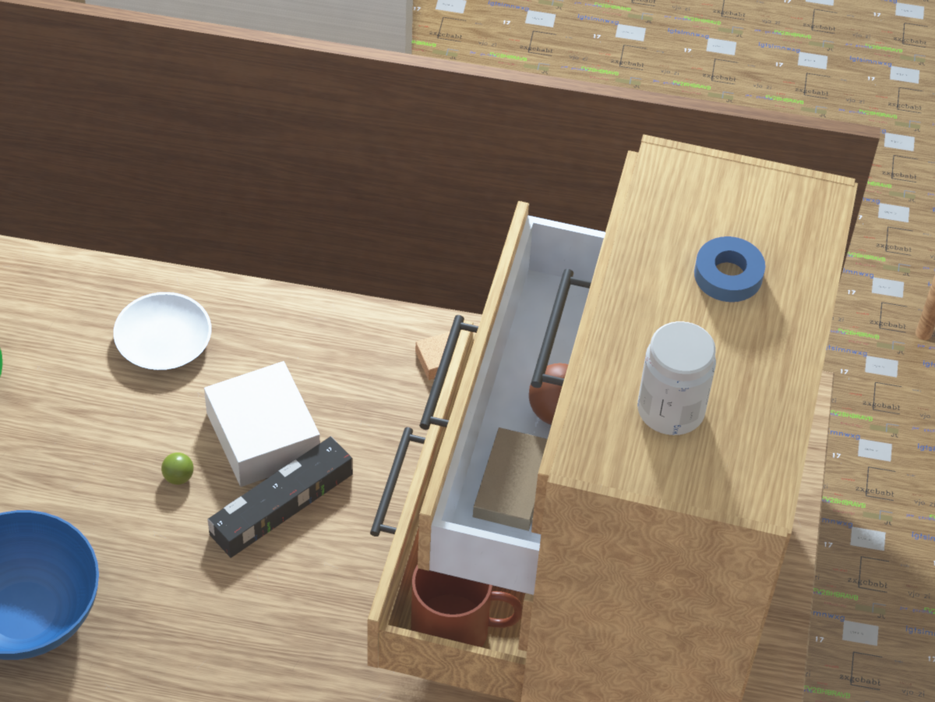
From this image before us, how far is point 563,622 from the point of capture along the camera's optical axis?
85.08 inches

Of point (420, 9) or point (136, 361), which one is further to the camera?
point (420, 9)

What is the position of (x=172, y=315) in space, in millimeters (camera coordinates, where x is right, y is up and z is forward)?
(-386, 46, 2805)

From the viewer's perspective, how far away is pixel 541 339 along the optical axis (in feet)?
7.731

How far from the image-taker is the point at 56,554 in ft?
8.395

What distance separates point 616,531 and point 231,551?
0.720 metres

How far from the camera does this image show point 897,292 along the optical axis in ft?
12.207

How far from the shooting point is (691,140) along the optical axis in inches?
113.64

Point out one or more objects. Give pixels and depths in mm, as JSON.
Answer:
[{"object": "box", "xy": [510, 480], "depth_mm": 2219}]

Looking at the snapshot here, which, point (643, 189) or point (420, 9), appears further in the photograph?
point (420, 9)

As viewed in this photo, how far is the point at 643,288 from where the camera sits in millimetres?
2110

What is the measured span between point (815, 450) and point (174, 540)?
2.669ft

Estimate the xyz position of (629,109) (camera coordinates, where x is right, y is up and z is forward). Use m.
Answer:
(0.216, 0.322, 2.861)

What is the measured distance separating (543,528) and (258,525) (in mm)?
643

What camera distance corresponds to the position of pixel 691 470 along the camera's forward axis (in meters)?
1.984

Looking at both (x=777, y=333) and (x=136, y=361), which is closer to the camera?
(x=777, y=333)

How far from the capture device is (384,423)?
2722mm

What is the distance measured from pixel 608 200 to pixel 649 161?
2.630 ft
